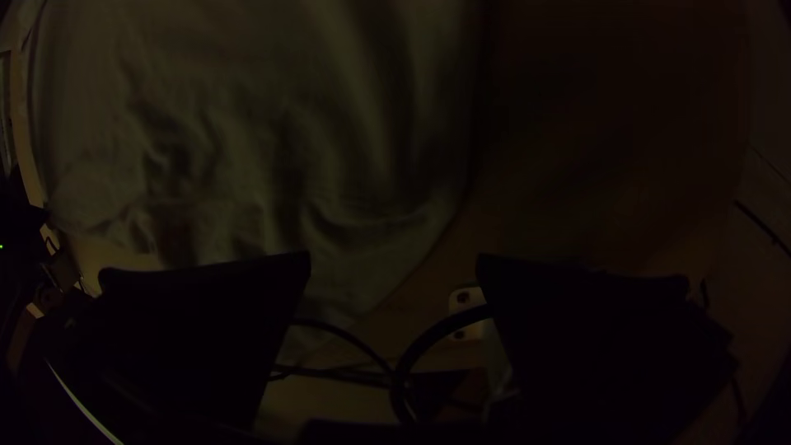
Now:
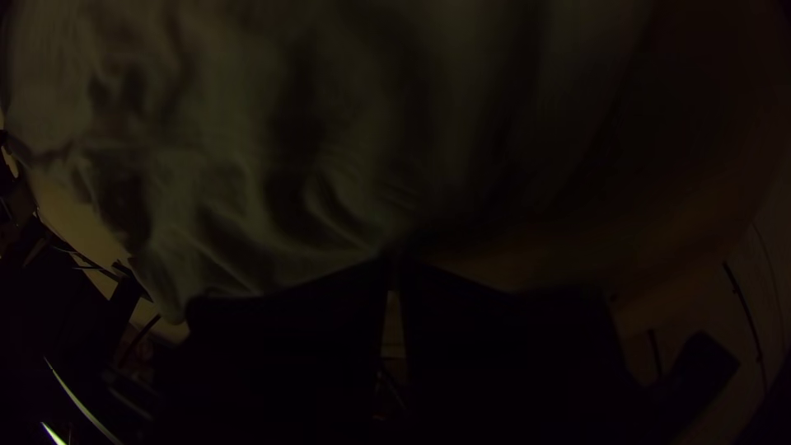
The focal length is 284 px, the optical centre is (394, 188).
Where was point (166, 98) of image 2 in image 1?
[207, 166]
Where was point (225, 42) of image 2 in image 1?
[240, 128]
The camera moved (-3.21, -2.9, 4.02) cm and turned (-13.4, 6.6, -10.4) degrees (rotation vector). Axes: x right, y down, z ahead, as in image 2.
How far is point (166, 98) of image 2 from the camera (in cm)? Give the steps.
In image 1: (207, 166)
Lens distortion: too large to triangulate
Depth ~ 7.1 cm
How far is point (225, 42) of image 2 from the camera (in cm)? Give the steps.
In image 1: (240, 128)
Lens distortion: too large to triangulate
Depth ~ 6.1 cm
